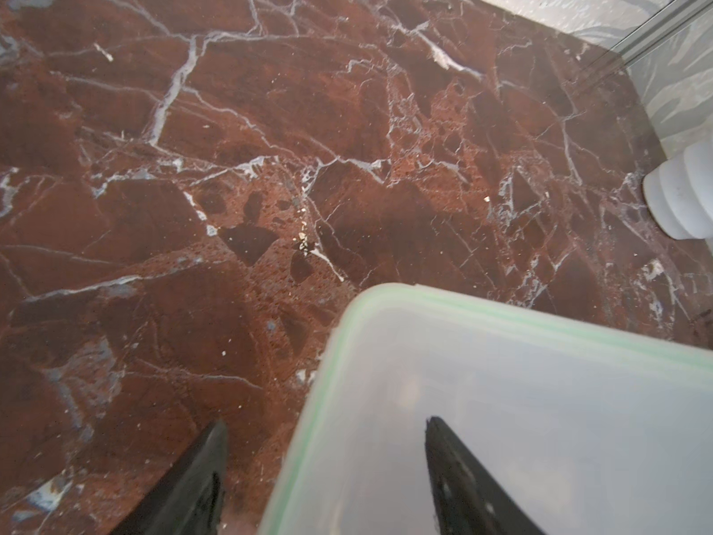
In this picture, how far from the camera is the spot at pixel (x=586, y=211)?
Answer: The spot at pixel (x=586, y=211) sits about 35.4 cm away.
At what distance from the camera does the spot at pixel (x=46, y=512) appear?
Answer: 10.3 cm or so.
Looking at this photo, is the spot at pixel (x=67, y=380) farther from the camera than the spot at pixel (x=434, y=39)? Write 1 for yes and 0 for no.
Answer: 0
